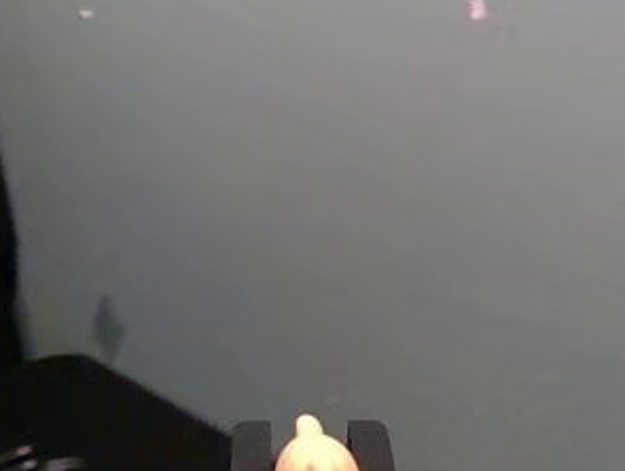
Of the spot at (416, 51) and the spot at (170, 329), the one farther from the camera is the spot at (170, 329).
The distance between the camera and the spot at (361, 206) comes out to 56 cm.
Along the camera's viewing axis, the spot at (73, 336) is 94 cm out.
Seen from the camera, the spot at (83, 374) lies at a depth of 87 cm.
